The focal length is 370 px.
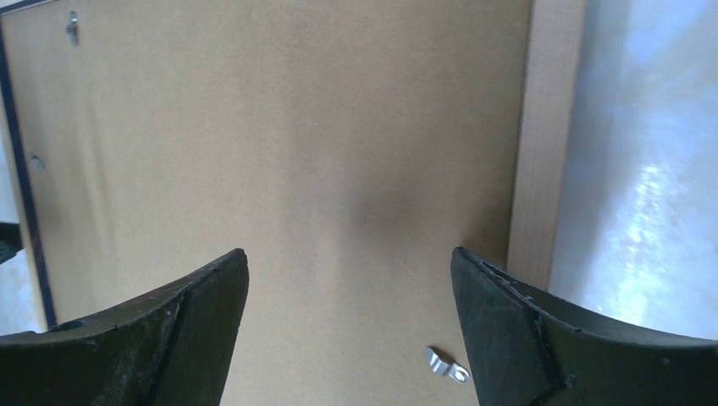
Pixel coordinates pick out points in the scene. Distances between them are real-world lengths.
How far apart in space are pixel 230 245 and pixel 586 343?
0.205 m

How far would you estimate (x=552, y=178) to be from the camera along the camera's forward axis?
0.414ft

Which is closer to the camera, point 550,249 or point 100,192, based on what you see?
point 550,249

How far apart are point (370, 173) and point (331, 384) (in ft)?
0.418

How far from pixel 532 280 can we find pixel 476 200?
0.037 meters

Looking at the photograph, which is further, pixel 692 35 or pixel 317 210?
pixel 317 210

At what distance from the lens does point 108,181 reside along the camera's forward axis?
0.281 metres

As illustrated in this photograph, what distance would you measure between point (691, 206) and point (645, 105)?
0.038m

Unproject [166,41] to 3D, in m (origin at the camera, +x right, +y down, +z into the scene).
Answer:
(-0.120, -0.102, 0.225)

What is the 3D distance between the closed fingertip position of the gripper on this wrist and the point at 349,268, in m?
0.043

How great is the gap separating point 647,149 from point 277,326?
0.202 meters

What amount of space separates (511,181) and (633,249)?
0.161ft

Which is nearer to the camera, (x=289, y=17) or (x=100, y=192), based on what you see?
(x=289, y=17)

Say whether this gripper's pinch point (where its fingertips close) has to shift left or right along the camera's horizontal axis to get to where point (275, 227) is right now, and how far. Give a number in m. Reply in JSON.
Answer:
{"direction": "left", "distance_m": 0.044}

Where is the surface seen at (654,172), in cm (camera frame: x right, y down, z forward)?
(10.2, -1.2, 12.5)

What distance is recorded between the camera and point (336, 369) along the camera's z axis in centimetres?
20.8

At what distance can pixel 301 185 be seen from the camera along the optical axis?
0.195 m

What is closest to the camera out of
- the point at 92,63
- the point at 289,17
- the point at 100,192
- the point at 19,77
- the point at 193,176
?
the point at 289,17

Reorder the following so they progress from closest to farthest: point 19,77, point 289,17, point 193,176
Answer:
1. point 289,17
2. point 193,176
3. point 19,77

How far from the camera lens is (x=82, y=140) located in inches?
11.34

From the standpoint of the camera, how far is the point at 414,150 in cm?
15.9

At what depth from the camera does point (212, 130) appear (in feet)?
0.721

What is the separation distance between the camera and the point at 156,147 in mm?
247

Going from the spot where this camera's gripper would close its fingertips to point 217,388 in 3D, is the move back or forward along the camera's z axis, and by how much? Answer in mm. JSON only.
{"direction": "back", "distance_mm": 35}

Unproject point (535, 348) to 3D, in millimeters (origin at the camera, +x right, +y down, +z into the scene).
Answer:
(39, 31, 80)

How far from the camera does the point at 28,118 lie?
0.324m

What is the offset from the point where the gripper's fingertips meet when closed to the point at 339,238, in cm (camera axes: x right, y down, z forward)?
(-0.6, -0.3, 4.1)
